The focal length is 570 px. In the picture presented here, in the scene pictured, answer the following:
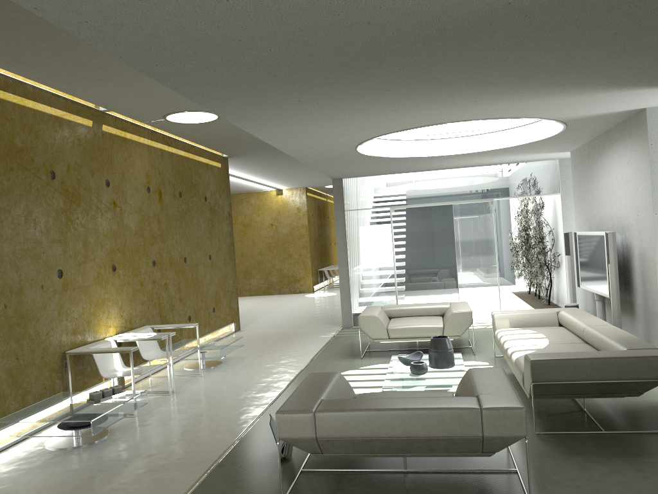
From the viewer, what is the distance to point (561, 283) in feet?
32.9

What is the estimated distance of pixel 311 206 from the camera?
60.5ft

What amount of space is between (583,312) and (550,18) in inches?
167

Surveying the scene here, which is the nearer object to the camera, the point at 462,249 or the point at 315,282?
the point at 462,249

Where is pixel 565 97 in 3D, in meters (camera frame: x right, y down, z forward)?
(2.08, -1.31, 5.01)

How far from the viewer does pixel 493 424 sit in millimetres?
3252

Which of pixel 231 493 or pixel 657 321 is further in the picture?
pixel 657 321

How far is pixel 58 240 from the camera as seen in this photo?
5778 mm

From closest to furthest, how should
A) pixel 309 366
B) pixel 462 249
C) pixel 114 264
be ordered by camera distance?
1. pixel 114 264
2. pixel 309 366
3. pixel 462 249

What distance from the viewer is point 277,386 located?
6384 mm

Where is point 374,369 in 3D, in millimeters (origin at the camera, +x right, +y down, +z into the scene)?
(548, 1480, 6892)

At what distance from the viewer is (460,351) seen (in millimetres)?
7576

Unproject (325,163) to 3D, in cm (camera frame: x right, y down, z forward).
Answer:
(-5, -120, 821)

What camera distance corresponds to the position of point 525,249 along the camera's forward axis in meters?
11.5

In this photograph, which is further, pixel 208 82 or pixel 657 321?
pixel 657 321

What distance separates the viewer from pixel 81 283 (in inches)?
241

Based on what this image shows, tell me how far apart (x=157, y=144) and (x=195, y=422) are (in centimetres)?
430

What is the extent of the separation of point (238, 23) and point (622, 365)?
3597 millimetres

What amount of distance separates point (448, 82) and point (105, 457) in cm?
395

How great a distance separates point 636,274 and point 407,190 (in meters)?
4.48

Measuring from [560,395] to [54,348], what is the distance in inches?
183

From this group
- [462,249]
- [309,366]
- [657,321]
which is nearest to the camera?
[657,321]

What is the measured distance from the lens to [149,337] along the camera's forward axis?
6300 mm
